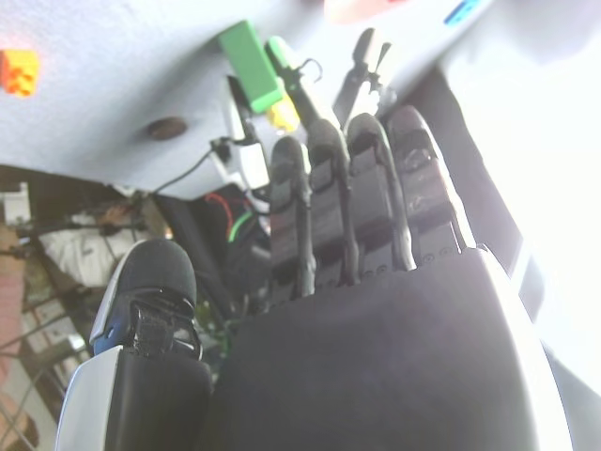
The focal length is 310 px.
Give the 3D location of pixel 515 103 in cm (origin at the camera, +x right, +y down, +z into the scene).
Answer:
(31.3, -22.1, 49.8)

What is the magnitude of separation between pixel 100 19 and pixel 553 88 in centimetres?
54.1

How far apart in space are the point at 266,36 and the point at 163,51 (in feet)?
0.293

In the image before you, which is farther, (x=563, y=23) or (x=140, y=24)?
(x=563, y=23)

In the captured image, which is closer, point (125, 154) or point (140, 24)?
point (140, 24)

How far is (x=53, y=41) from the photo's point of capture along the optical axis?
183 mm

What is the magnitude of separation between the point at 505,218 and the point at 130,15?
0.695 m

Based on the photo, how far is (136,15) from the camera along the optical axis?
0.637 ft

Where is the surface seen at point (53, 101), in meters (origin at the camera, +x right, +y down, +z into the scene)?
(-0.205, -0.106, 0.231)

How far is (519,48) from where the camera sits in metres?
0.435

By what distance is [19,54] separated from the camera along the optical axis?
0.176m

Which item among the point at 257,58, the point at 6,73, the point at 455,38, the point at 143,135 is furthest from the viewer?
the point at 455,38

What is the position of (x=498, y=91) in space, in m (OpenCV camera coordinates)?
(0.291, -0.245, 0.507)

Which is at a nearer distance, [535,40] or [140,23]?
[140,23]

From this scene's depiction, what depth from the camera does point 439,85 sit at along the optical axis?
635 millimetres

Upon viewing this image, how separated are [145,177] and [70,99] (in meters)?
0.245

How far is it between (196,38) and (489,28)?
0.431 m

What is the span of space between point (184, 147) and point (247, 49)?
236 millimetres

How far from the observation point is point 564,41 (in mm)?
387

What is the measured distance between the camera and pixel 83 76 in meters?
0.222

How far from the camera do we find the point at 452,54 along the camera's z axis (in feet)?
1.734

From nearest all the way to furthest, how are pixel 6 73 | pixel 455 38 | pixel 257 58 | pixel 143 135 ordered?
1. pixel 6 73
2. pixel 257 58
3. pixel 143 135
4. pixel 455 38

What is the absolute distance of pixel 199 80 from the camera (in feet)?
0.971
